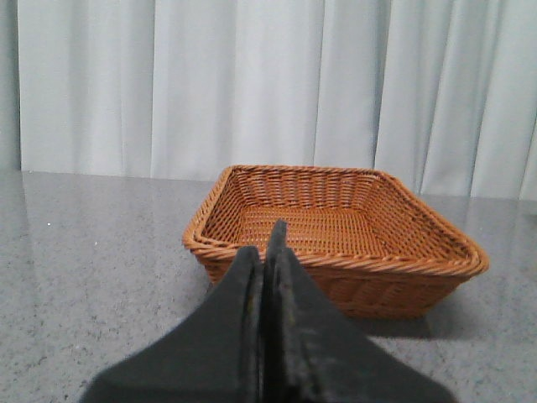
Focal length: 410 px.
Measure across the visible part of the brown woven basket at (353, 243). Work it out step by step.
True span ≈ 25.5 cm
Opposite edges: (202, 203), (481, 272)
Span in pixels = √((481 − 202)² + (272 − 203)²) = 287 px
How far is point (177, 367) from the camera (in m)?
0.06
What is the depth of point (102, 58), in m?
0.76
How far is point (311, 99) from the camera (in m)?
0.76
